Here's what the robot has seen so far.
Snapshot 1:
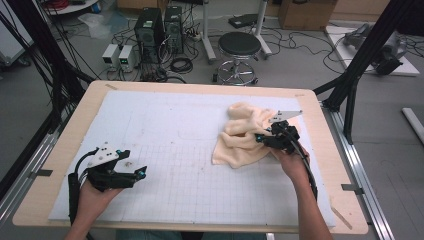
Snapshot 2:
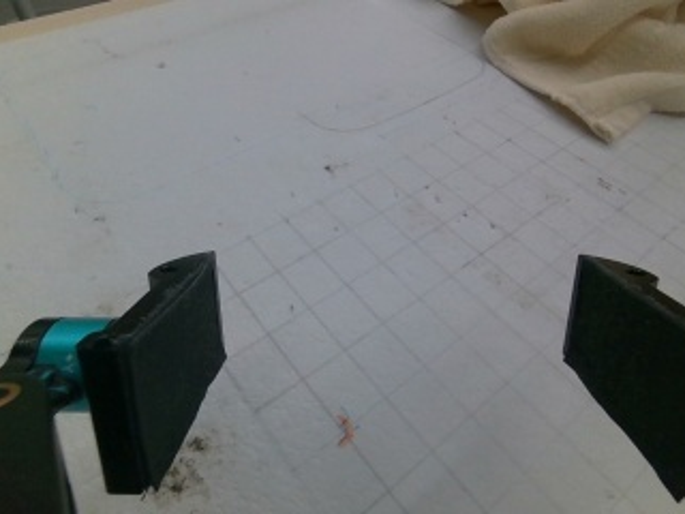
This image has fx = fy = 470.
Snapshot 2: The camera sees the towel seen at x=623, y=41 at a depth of 299 millimeters.
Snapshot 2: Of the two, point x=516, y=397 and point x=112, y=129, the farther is point x=112, y=129.
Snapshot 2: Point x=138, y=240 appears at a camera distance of 210 millimeters.
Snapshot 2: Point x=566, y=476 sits 150 millimeters from the camera.
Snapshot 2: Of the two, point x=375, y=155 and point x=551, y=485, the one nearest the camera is point x=551, y=485.
